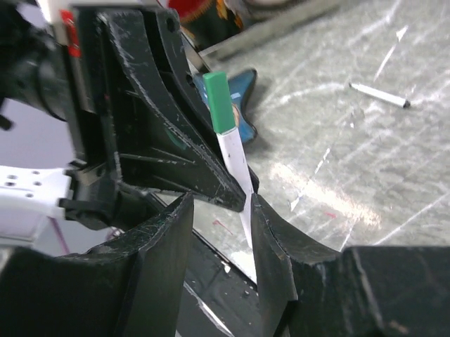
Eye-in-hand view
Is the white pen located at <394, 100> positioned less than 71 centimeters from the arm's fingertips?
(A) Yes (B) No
A
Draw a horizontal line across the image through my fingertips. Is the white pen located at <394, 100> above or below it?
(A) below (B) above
B
